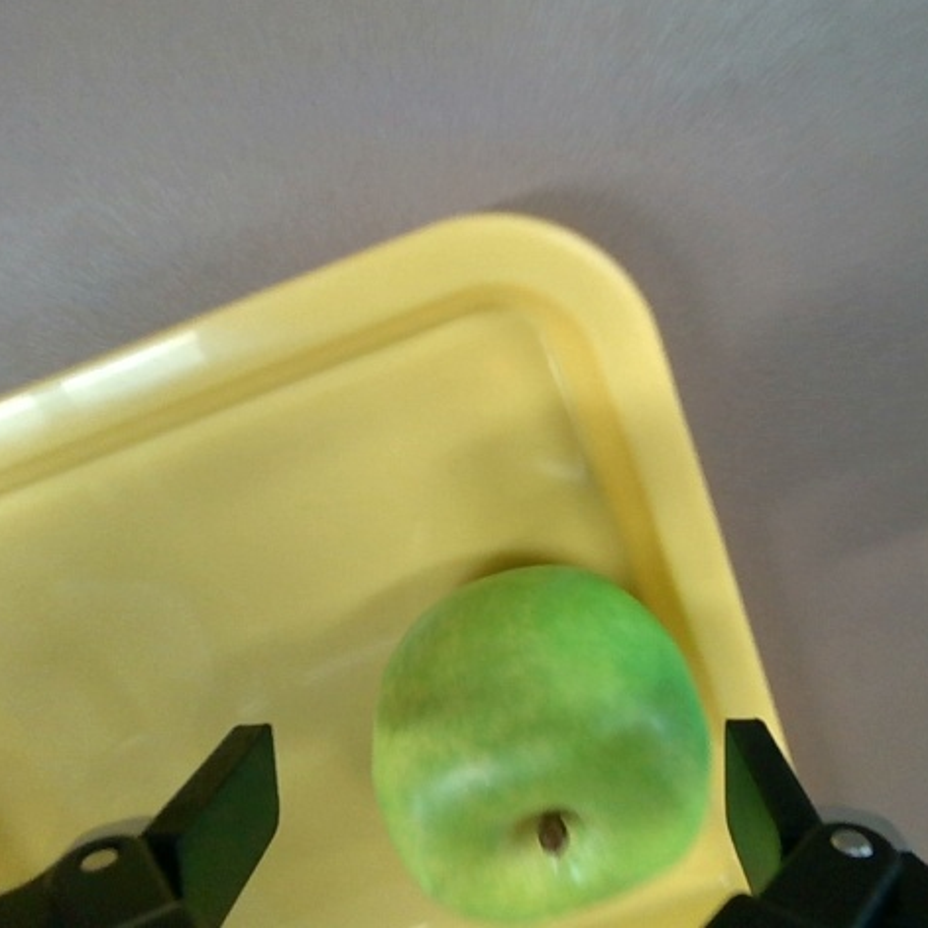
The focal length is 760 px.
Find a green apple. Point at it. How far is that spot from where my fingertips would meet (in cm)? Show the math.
Where the fingertips would meet: pixel (500, 736), depth ≈ 16.4 cm
Green apple: pixel (543, 742), depth ≈ 15.8 cm
Forward = object depth − fingertip depth = 15.8 − 16.4 = -0.6 cm
Right of the fingertips ≈ 0.9 cm
Down from the fingertips ≈ -0.1 cm
Straight-line distance = √(forward² + right² + down²) = √((-0.6)² + 0.9² + (-0.1)²) = 1.1 cm
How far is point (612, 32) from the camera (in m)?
0.170
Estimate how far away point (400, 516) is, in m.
0.207
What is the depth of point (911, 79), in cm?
17.8
